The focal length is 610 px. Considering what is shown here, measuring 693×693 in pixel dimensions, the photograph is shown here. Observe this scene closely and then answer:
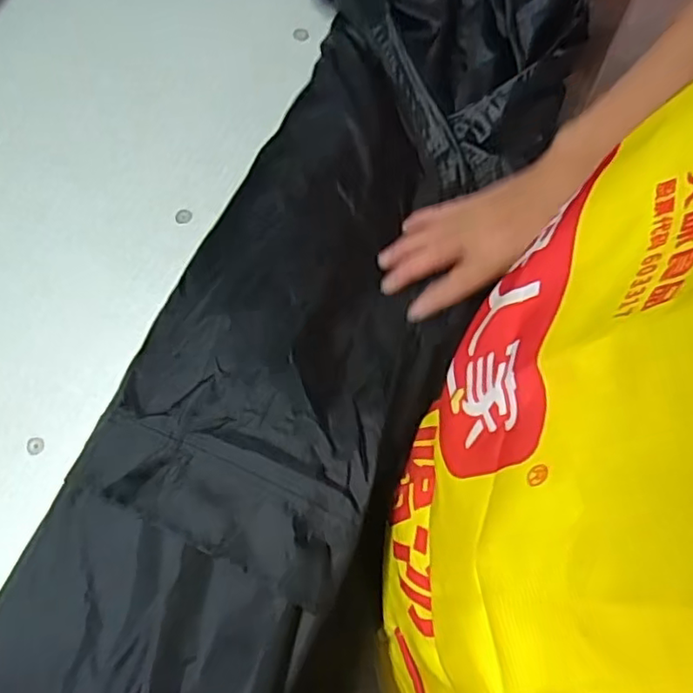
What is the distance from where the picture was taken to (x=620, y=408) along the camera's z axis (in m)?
0.202

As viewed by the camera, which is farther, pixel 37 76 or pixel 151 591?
pixel 37 76

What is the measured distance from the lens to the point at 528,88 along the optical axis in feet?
1.901

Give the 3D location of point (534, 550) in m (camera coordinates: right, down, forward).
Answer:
(0.061, 0.069, 0.204)

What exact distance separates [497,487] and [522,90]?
441 millimetres

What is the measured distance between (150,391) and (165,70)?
0.412 meters

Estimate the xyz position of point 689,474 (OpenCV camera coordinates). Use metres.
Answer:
(0.091, 0.036, 0.172)

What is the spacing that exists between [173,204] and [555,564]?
0.477 metres

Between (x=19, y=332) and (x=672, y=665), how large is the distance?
509mm

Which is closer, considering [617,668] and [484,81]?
[617,668]

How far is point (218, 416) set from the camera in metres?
0.387

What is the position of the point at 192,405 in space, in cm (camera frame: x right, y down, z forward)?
(-10.3, 4.0, 39.3)

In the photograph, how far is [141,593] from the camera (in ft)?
1.122

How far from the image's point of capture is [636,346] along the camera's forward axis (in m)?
0.205

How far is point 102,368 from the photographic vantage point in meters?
0.494

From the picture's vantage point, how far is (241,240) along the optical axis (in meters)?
0.465

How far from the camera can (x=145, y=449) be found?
38.2 centimetres

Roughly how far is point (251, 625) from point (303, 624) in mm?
30

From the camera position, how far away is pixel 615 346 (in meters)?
0.213

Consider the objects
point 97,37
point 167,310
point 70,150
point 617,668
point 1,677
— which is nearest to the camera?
point 617,668

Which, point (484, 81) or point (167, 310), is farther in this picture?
point (484, 81)

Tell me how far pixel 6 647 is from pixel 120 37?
0.611 m

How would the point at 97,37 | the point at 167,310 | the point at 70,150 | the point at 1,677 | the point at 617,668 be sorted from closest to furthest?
the point at 617,668 < the point at 1,677 < the point at 167,310 < the point at 70,150 < the point at 97,37
